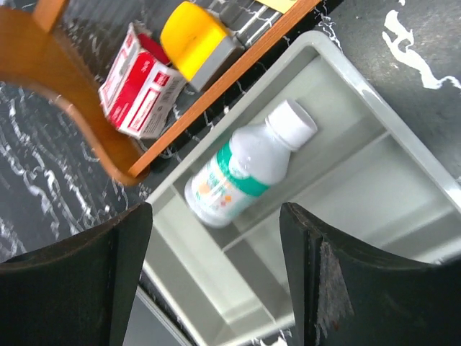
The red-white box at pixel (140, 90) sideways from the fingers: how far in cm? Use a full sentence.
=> To line the gripper up with the red-white box at pixel (140, 90), it needs to move 5.9 centimeters to the left.
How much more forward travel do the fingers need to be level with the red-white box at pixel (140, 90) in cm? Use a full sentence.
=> Counting only the direction the gripper points, the red-white box at pixel (140, 90) is ahead of the jaw tips by 10.4 centimeters.
